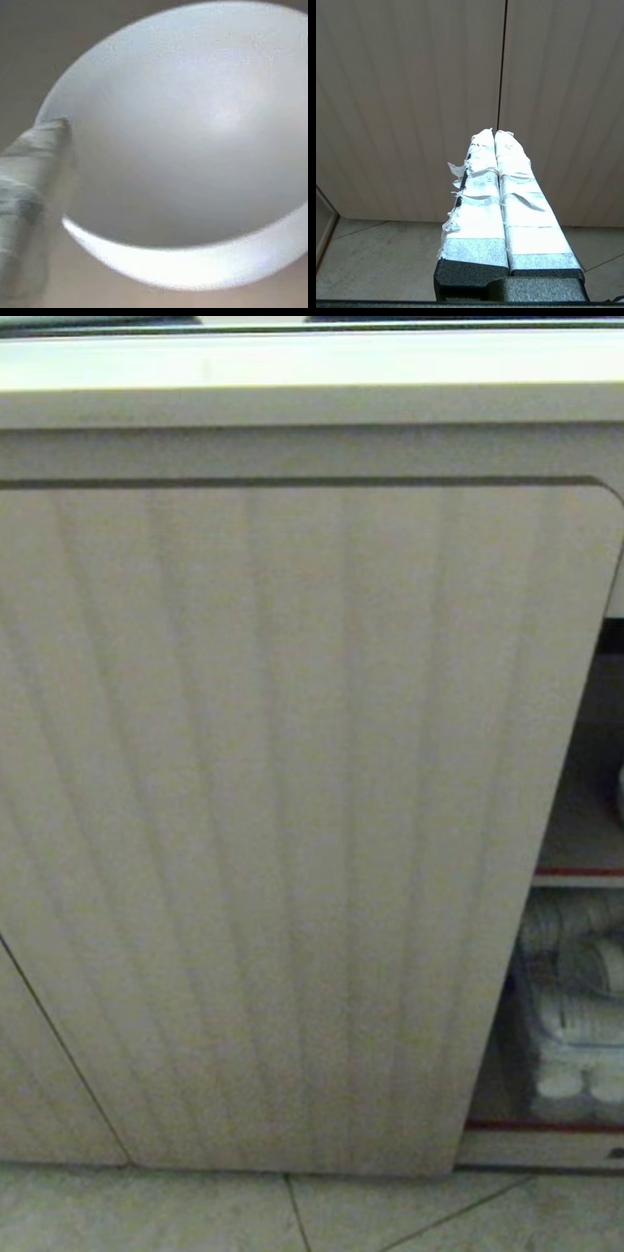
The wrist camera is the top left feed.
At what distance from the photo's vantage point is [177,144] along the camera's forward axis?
0.913 ft

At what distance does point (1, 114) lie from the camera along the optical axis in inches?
13.76

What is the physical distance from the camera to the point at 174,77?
0.943ft

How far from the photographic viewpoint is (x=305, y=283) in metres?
0.236

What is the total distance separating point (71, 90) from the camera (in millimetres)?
263

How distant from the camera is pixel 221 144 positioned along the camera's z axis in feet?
0.917

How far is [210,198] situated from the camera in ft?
0.857

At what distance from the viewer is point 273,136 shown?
0.271 m

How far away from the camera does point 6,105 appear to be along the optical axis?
35.3 cm
